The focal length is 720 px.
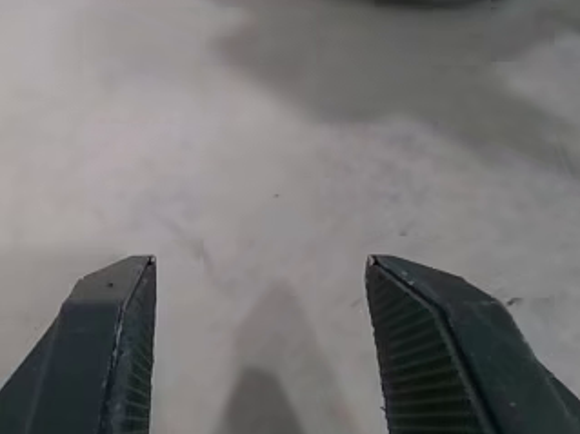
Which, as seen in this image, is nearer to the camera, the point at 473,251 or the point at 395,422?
the point at 395,422

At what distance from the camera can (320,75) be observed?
0.580 ft

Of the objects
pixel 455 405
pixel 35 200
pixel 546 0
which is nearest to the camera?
pixel 455 405

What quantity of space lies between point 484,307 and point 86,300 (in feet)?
0.151

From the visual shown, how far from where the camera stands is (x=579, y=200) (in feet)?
0.508

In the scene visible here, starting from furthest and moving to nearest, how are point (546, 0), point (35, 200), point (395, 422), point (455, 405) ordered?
point (546, 0) → point (35, 200) → point (395, 422) → point (455, 405)

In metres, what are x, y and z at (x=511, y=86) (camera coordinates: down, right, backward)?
(-0.031, 0.053, -0.178)

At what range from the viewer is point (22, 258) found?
13.3cm

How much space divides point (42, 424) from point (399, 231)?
93mm

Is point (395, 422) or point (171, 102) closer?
point (395, 422)

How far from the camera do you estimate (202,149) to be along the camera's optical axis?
0.157m

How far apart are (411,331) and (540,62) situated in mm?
121

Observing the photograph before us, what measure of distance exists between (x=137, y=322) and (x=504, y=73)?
127mm

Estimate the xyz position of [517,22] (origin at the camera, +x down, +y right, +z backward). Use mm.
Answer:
(-51, 59, -196)

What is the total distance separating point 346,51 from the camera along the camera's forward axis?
0.601ft

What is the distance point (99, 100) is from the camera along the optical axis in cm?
16.6

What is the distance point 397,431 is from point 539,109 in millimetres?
104

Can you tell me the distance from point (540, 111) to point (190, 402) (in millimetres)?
108

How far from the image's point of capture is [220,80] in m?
0.173

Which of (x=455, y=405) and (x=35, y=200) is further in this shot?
(x=35, y=200)

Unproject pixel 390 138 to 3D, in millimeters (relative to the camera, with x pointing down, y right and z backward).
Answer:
(-17, 22, -163)

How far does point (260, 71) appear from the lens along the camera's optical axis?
176 millimetres

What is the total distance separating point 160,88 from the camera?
0.170m
